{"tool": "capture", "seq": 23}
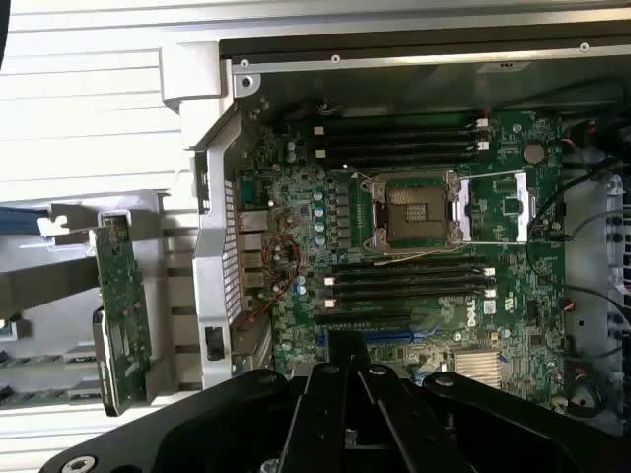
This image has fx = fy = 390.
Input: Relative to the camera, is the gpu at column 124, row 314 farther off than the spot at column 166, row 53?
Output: yes
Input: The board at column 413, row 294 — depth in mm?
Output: 366 millimeters
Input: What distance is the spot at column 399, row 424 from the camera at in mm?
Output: 82 millimeters
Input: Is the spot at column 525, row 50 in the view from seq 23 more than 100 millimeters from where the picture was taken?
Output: yes
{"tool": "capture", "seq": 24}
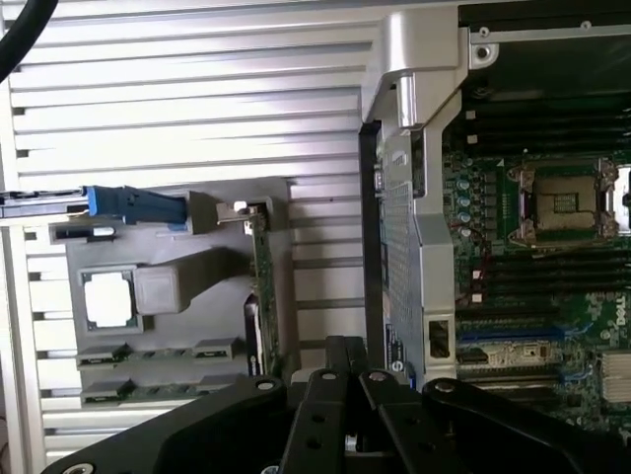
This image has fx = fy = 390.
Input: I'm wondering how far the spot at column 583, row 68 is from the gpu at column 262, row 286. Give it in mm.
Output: 276 millimeters
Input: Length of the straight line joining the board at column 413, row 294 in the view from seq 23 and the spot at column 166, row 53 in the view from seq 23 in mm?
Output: 280 millimeters
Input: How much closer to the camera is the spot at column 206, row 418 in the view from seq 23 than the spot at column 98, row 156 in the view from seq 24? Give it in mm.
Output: 287 millimeters
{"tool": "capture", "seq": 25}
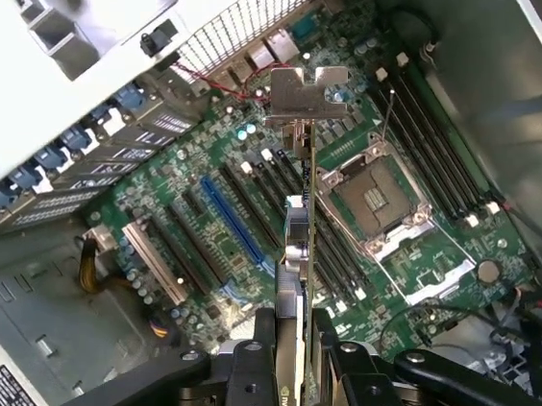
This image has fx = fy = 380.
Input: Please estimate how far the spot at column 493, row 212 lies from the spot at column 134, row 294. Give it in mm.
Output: 331 millimeters
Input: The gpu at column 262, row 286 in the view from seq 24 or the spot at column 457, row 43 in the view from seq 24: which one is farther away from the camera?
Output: the gpu at column 262, row 286 in the view from seq 24
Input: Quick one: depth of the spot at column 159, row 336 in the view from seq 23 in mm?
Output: 383 millimeters
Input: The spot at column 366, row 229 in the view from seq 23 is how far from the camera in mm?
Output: 364 millimeters
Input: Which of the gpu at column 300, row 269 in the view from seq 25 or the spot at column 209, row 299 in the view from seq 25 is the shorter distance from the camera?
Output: the gpu at column 300, row 269 in the view from seq 25
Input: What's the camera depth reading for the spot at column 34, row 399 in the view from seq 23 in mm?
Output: 376 millimeters
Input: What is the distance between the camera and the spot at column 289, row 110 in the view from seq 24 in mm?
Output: 364 millimeters
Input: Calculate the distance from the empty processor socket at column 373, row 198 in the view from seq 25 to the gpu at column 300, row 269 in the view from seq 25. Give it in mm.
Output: 205 millimeters
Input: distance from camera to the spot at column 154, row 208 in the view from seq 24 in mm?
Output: 274 millimeters
